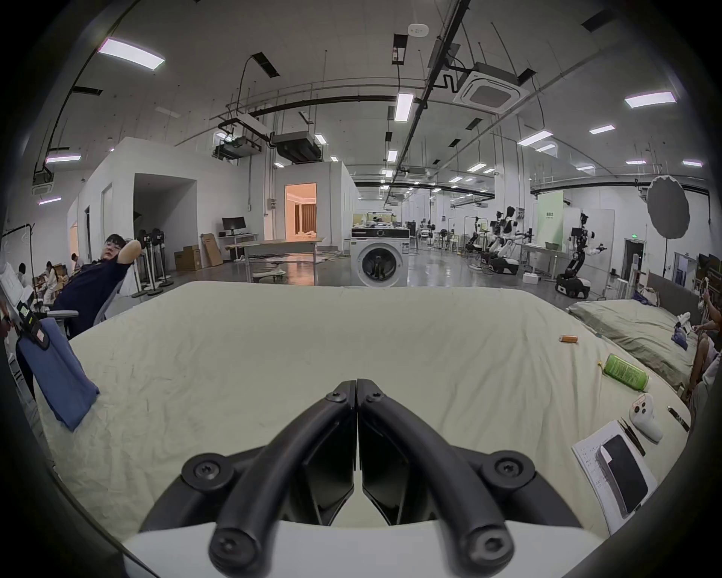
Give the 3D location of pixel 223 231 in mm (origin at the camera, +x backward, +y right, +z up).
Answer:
(-5097, -3908, 1645)

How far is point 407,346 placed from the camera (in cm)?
50.1

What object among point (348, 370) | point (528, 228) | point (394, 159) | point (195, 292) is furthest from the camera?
point (394, 159)

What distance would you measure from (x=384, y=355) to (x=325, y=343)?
15.2 cm

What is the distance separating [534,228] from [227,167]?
9.640 metres

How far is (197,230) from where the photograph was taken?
4172 mm

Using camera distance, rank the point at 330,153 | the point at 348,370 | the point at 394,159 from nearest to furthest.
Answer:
the point at 348,370 < the point at 394,159 < the point at 330,153

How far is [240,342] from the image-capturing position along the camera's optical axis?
0.493 meters

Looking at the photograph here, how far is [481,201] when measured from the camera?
22.596ft

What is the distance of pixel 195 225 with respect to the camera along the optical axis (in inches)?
162.61

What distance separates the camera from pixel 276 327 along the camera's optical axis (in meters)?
0.587

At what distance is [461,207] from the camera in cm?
704.5

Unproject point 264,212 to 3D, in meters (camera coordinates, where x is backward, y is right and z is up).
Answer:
(-5.991, -3.021, 2.424)

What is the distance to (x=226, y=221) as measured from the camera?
4872mm

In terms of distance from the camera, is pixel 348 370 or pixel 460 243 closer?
pixel 348 370

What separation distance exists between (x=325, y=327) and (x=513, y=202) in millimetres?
7376

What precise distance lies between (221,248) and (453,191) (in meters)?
8.016

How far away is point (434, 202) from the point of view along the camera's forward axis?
7.176 m

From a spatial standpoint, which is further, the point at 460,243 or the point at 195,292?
the point at 460,243

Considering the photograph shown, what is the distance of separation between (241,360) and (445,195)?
27.128 feet

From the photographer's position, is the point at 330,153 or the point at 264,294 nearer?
the point at 264,294

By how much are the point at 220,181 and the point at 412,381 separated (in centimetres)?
679.3

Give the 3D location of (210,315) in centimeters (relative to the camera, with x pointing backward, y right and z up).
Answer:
(-63.6, -53.6, -9.2)
